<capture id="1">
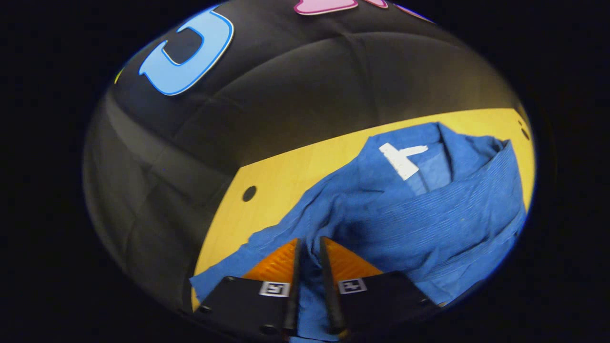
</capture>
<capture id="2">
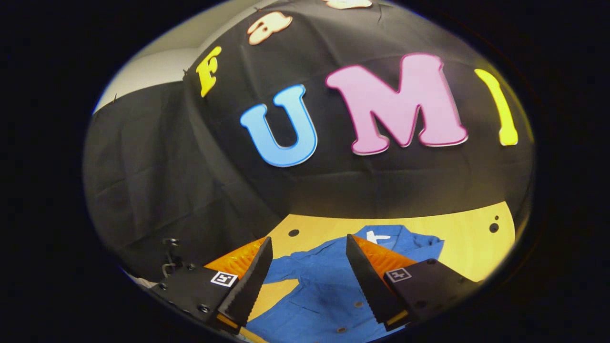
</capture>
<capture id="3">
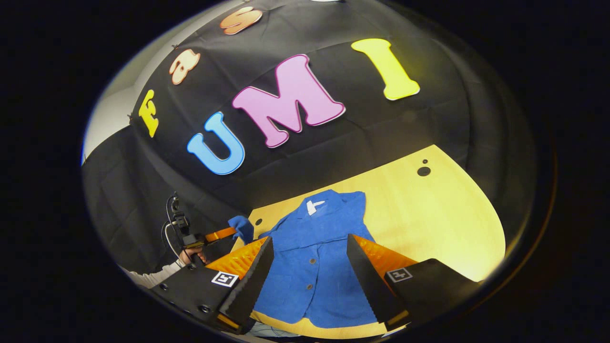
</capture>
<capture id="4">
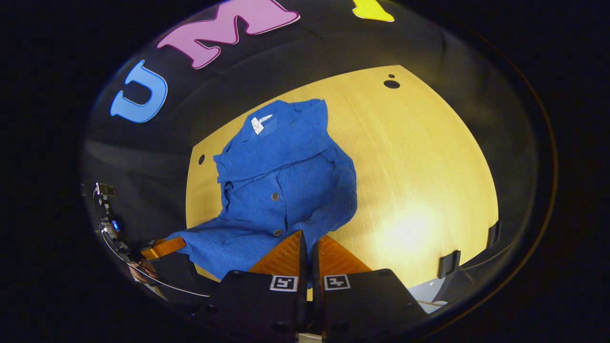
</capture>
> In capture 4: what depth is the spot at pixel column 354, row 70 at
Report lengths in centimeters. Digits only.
44.4
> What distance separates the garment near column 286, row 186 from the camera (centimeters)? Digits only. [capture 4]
38.3
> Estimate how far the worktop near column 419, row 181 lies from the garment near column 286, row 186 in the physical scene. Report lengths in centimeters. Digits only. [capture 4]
32.1
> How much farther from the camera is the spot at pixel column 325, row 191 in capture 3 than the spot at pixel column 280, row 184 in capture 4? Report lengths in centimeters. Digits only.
32.1
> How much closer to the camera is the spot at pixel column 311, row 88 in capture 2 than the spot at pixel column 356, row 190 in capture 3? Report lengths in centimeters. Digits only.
20.3
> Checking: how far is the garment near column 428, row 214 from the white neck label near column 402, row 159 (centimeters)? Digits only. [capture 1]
11.9
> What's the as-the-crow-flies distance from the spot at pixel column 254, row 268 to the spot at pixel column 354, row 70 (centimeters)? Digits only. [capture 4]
68.6
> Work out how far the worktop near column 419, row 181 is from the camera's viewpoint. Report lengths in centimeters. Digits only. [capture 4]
27.1
